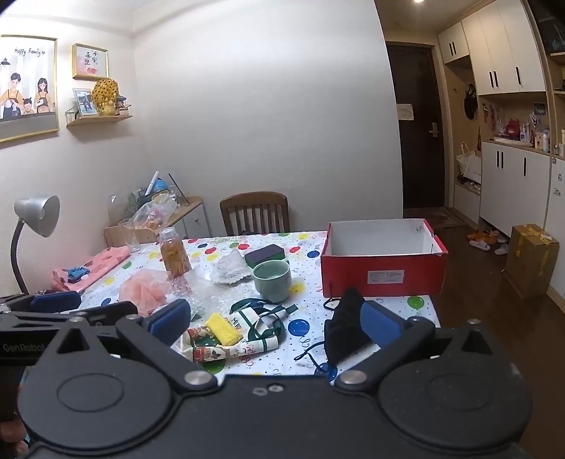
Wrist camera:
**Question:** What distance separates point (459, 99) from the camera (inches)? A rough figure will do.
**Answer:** Approximately 87 inches.

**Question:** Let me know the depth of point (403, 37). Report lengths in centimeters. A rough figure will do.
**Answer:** Approximately 208 centimeters.

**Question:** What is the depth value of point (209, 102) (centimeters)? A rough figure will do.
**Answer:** Approximately 141 centimeters.

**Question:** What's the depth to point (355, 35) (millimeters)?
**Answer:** Approximately 1138 millimeters.

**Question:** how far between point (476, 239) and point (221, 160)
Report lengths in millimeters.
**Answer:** Approximately 2371 millimeters.

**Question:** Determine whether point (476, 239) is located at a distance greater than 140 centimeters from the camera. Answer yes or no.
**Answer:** Yes.

